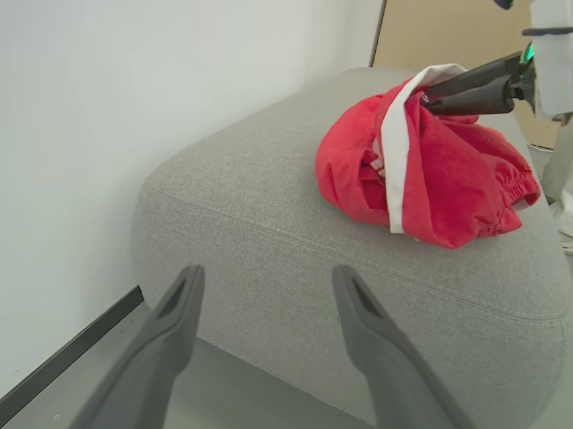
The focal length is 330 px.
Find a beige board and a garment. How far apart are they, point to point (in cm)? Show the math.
Beige board: pixel (462, 32), depth ≈ 113.6 cm
Garment: pixel (423, 174), depth ≈ 27.2 cm
Gap in the image plane ≈ 86.3 cm
Depth gap = 113.6 - 27.2 = 86.4 cm
Total distance = √(gap in the image plane² + depth gap²) = √(86.3² + 86.4²) = 122.1 cm
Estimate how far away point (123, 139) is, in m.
0.48
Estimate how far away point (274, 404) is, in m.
0.50
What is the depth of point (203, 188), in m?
0.38
